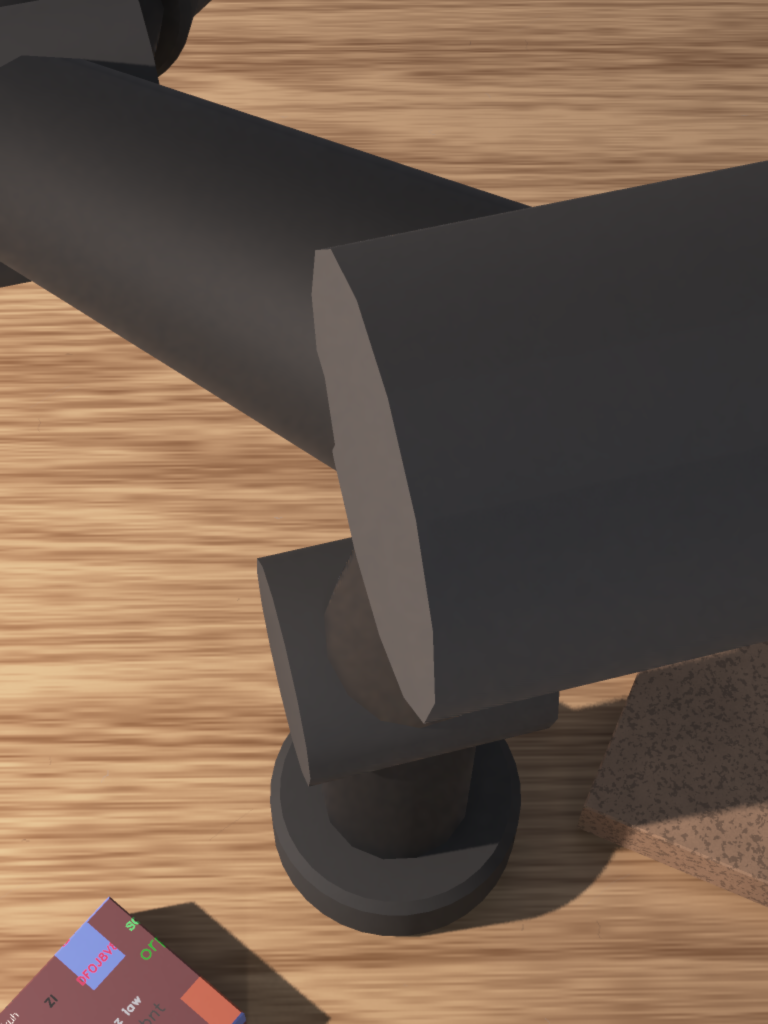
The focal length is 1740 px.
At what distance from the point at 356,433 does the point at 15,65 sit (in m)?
0.223

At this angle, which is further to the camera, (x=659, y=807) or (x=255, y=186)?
(x=659, y=807)

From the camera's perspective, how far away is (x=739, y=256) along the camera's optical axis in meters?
0.246

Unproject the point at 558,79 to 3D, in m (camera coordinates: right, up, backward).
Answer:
(0.092, 0.228, -0.917)

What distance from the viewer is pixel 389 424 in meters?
0.237

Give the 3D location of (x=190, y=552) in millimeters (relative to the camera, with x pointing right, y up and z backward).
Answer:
(-86, -18, -770)

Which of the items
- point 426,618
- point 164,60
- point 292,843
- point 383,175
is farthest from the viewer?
point 292,843

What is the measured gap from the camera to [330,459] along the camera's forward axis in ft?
1.028

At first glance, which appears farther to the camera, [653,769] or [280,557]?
[653,769]

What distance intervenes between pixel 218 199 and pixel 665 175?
0.587 metres

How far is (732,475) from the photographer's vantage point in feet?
0.788

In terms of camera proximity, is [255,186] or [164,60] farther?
[164,60]

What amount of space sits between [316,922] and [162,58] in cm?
34.0

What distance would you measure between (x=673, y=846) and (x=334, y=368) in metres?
0.448

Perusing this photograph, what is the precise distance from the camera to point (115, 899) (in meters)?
0.690

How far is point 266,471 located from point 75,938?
234 millimetres

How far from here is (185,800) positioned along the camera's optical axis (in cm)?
71.2

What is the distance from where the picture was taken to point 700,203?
0.255 meters

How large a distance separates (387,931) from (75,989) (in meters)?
0.121

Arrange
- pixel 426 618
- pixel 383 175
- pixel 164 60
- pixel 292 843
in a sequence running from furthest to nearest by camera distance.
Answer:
pixel 292 843
pixel 164 60
pixel 383 175
pixel 426 618

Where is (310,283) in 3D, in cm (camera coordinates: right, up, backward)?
(-1.3, 3.9, -30.0)

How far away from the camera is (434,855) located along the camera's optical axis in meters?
0.665

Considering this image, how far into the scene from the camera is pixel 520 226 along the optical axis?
25.5cm
